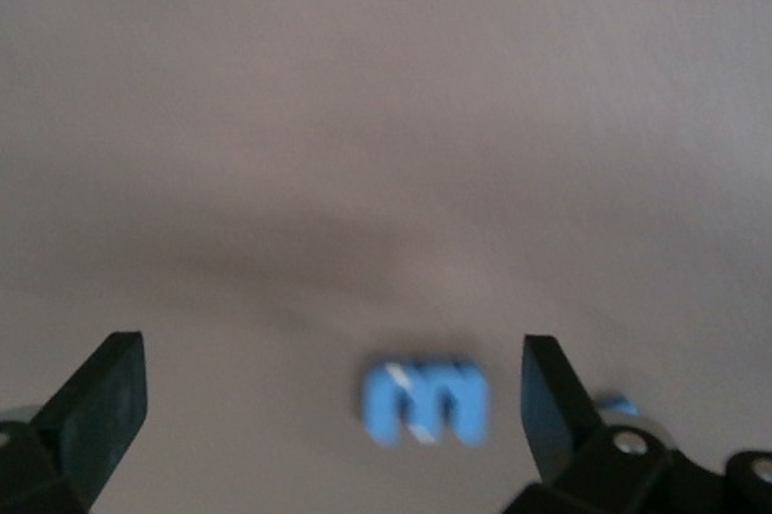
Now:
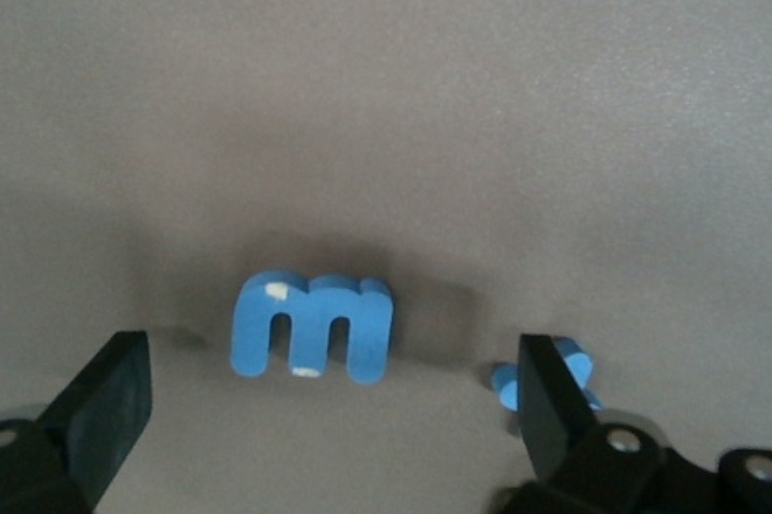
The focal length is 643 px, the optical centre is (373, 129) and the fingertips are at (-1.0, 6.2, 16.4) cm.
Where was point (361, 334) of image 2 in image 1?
[465, 406]
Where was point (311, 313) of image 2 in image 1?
[425, 392]
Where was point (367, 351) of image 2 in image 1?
[472, 419]
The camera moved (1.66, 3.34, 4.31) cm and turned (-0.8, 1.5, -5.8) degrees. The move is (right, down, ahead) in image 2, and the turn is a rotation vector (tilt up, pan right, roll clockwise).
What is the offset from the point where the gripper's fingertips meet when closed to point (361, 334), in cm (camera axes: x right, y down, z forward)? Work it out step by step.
In image 1: (465, 406)
Lens distortion: small
With the camera's turn undone = (465, 406) rotated by (0.8, -1.5, 5.8) degrees = (420, 402)
Disparity in y = 402 - 334 = 68 px
Pixels from centre = 402 - 129 = 273 px
Depth = (focal length * move down - pixels from centre * move ahead) / disparity = (643 * 3.34 - 273 * 4.31) / 68 = (2147.62 - 1176.63) / 68 = 970.99 / 68 = 14.3 cm
Right of the camera = (x - centre x) * depth / focal length = (361 - 373) * 14.3 / 643 = -0.3 cm
Down from the camera = (y - centre y) * depth / focal length = (334 - 129) * 14.3 / 643 = 4.6 cm
From the fingertips = (right, down, depth) - fingertips = (-0.3, 4.6, 14.3) - (-1.0, 6.2, 16.4) = (0.7, -1.6, -2.1) cm
Between the fingers? no
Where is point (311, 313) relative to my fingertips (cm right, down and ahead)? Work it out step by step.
In image 1: (425, 392)
Lens distortion: small
With the camera's turn undone = (425, 392) rotated by (0.8, -1.5, 5.8) degrees = (382, 384)
Disparity in x = 382 - 311 = 71 px
Pixels from centre = 382 - 373 = 9 px
Depth = (focal length * move right - pixels from centre * move ahead) / disparity = (643 * 1.66 - 9 * 4.31) / 71 = (1067.38 - 38.79) / 71 = 1028.59 / 71 = 14.5 cm
Right of the camera = (x - centre x) * depth / focal length = (311 - 373) * 14.5 / 643 = -1.4 cm
Down from the camera = (y - centre y) * depth / focal length = (313 - 129) * 14.5 / 643 = 4.1 cm
From the fingertips = (right, down, depth) - fingertips = (-1.4, 4.1, 14.5) - (-1.0, 6.2, 16.4) = (-0.4, -2.1, -1.9) cm
Between the fingers? no
